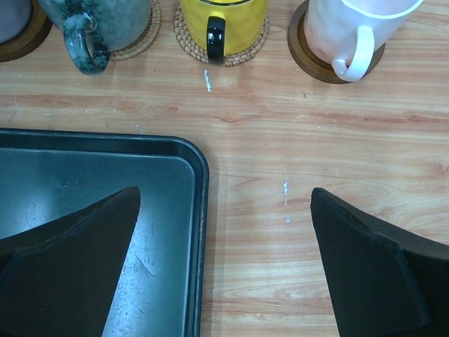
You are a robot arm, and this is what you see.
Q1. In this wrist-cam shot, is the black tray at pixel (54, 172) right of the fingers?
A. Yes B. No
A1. B.

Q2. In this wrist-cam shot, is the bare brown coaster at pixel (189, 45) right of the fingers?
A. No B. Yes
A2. A.

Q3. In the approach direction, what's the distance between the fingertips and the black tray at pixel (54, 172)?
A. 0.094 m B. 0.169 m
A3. A.

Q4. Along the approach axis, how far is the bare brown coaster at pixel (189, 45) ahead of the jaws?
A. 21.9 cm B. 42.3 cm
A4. A.

